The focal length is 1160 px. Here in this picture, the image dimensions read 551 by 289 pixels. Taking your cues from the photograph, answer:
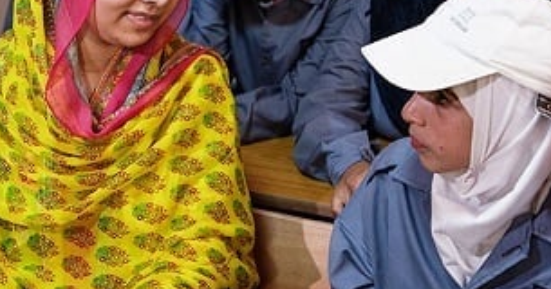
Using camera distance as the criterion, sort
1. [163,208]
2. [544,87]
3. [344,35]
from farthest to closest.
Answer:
[344,35], [163,208], [544,87]

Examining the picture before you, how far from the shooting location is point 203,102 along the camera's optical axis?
1939 mm

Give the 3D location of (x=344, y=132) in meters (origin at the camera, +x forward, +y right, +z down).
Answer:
(2.56, 0.15, -0.03)

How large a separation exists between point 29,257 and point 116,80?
33cm

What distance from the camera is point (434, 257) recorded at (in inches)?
69.6

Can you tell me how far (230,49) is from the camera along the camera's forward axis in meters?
3.01

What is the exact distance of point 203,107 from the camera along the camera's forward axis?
1937mm

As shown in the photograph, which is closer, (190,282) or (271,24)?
(190,282)

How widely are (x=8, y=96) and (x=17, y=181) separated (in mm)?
143

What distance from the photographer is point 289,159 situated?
105 inches

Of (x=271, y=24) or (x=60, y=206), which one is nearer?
(x=60, y=206)

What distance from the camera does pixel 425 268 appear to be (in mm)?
1765

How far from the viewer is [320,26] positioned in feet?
9.65

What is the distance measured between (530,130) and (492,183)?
10cm

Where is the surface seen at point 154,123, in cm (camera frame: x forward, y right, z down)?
(189, -20, -3)

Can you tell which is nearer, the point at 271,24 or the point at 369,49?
the point at 369,49

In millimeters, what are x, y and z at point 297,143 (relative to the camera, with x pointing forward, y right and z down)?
(2582, 48, -2)

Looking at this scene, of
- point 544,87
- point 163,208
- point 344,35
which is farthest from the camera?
point 344,35

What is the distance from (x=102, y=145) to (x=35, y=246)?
208 mm

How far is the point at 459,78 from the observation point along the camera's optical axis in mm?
1652

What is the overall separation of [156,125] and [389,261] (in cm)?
44

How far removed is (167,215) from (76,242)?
0.16 meters

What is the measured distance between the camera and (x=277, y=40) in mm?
2938
